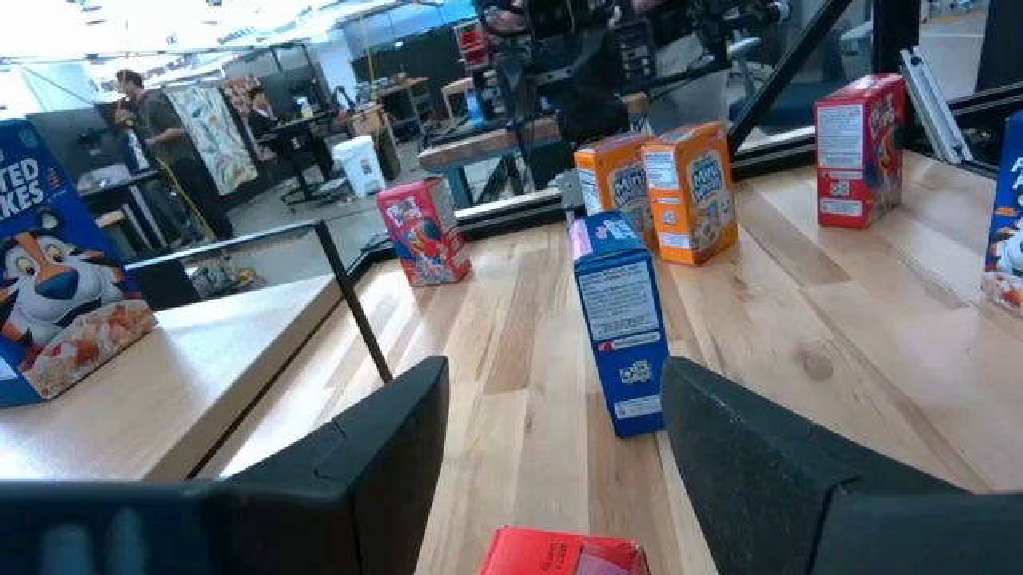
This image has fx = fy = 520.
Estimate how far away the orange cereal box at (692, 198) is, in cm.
49.7
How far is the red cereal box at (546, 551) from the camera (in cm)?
12.6
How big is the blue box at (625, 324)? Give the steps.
Actual size ≈ 13.7 cm
Opposite edges: (601, 213), (649, 430)
Apparent size = sqrt((649 - 601)^2 + (430 - 213)^2) = 222 px
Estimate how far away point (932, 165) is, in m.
0.563
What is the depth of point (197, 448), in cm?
18.5
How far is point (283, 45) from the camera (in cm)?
411.1
